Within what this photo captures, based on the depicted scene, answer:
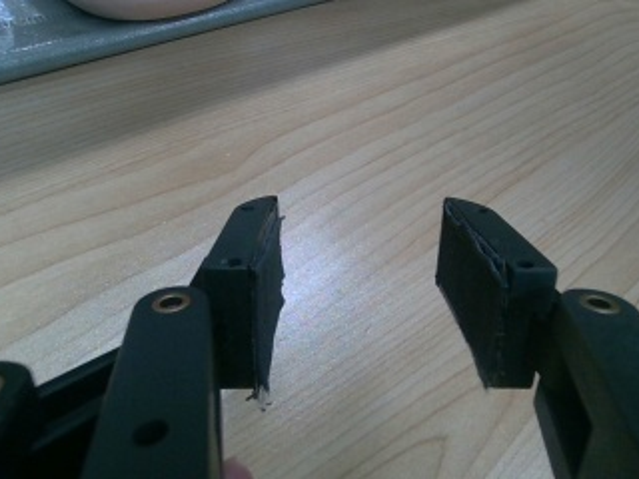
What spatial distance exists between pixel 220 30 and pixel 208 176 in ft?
0.289

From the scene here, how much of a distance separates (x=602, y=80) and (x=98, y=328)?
11.80 inches

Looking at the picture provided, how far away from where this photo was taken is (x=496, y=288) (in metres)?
0.079

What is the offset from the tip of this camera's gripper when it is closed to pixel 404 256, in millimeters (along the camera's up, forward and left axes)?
(-5, 57, -20)

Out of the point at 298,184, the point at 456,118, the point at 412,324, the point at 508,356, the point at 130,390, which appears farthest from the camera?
the point at 456,118

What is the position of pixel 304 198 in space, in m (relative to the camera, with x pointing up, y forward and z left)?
(0.016, 0.172, 0.006)

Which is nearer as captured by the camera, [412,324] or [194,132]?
[412,324]

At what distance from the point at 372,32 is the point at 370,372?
0.182m

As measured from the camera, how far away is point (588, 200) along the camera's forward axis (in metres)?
0.205

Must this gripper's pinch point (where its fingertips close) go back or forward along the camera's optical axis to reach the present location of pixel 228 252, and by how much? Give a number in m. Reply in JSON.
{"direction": "back", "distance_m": 0.028}

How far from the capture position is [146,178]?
0.533 ft

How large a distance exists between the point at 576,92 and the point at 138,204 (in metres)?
0.244

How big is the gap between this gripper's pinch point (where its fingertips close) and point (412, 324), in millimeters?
55

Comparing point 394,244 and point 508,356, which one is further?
point 394,244

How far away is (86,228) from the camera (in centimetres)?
14.8

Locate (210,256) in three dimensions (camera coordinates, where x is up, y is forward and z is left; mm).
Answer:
(-3, 83, 21)

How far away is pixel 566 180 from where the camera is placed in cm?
20.8

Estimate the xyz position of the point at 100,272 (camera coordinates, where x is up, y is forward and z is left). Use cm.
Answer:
(-1.1, 14.2, 7.1)

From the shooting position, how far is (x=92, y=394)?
0.070 meters

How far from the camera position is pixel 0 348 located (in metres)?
0.126

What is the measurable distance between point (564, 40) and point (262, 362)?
0.971ft

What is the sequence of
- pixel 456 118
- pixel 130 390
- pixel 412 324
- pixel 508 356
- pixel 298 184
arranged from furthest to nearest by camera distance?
pixel 456 118
pixel 298 184
pixel 412 324
pixel 508 356
pixel 130 390

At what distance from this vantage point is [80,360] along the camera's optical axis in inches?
5.05

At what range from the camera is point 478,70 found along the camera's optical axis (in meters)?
0.238

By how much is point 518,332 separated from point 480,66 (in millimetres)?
205

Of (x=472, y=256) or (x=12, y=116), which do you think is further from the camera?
(x=12, y=116)

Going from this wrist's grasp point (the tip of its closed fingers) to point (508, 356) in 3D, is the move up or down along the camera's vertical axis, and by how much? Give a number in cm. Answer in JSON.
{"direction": "down", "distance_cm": 2.0}
